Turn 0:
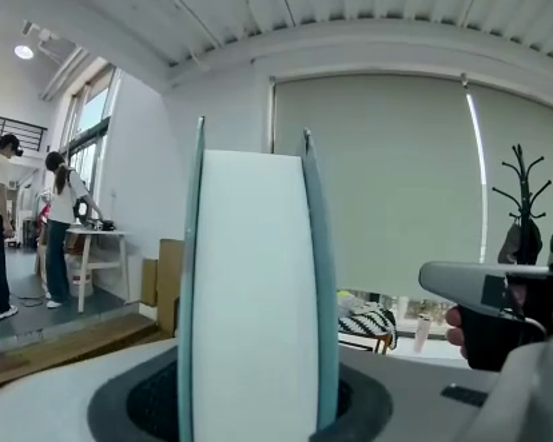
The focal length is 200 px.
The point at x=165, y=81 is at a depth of 5.7 ft.
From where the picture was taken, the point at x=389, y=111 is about 4.9 ft away.
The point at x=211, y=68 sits 5.5 ft from the camera.
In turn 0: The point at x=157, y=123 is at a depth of 6.3 ft.
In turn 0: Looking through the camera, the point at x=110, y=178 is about 6.9 ft away.
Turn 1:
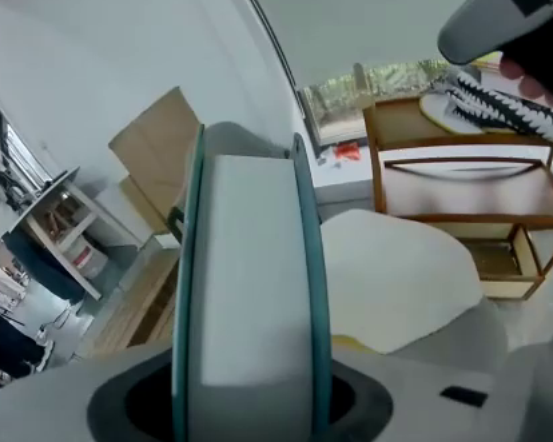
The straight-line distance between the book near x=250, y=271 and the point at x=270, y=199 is 0.1 ft.
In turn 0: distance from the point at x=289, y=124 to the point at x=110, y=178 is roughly 7.7 ft
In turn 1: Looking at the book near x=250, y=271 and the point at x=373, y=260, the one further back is the point at x=373, y=260.
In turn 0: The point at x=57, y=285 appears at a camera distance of 3.8 ft.
